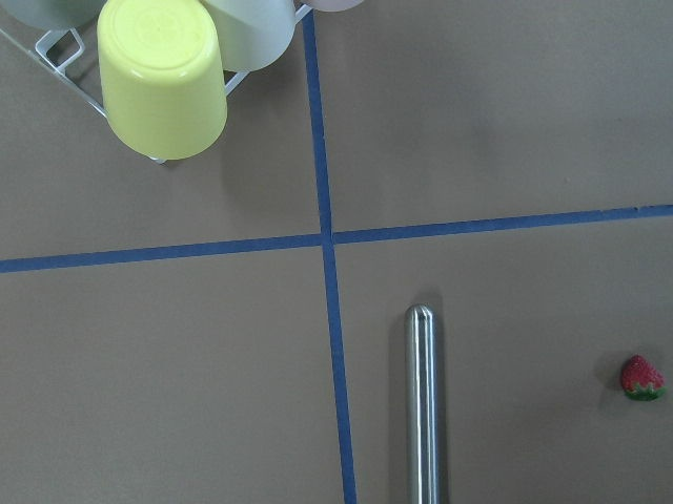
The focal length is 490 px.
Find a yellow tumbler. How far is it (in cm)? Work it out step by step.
Location: (162, 78)
Endpoints: (101, 83), (222, 71)
Apparent span = sqrt((222 - 101)**2 + (83 - 71)**2) = 122 px
Physical span ~ 6.4 cm
Depth = focal length * physical span / apparent span = 490 * 6.4 / 122 = 25.7 cm
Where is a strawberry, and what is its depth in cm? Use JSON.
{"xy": [641, 380], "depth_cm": 38.7}
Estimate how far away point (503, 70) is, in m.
0.411
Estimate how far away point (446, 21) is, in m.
0.409
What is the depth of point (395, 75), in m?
0.406
